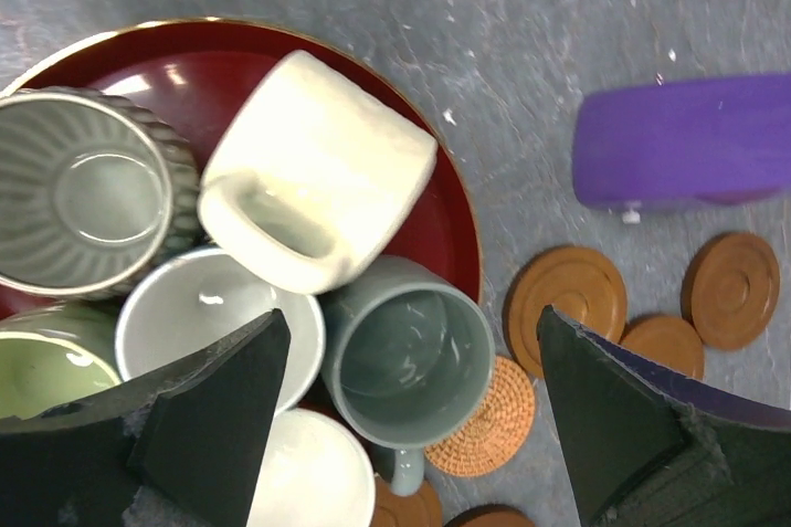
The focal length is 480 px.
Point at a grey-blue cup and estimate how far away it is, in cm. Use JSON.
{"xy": [410, 354], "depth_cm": 34.4}
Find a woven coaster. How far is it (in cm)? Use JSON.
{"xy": [488, 418], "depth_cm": 36.8}
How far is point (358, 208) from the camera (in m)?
0.22
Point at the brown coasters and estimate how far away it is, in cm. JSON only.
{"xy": [567, 296], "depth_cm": 37.5}
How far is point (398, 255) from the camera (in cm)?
33.2
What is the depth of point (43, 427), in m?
0.06
